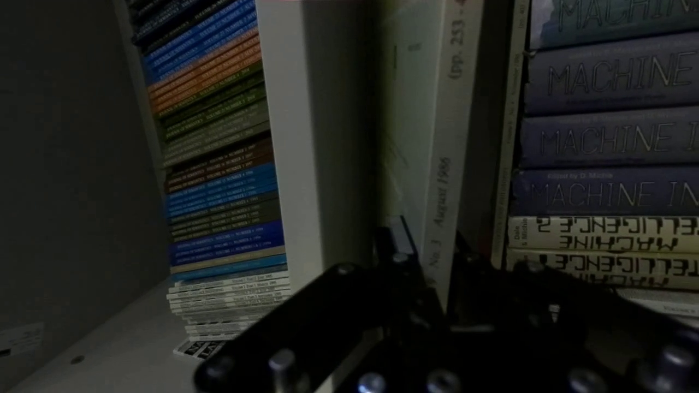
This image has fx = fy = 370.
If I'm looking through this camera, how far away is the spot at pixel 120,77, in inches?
21.2 in
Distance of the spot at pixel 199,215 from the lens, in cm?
40.1 cm
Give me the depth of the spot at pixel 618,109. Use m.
0.249 m
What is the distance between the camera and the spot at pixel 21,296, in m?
0.447 m
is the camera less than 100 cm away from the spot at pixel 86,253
Yes
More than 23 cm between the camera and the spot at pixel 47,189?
Yes
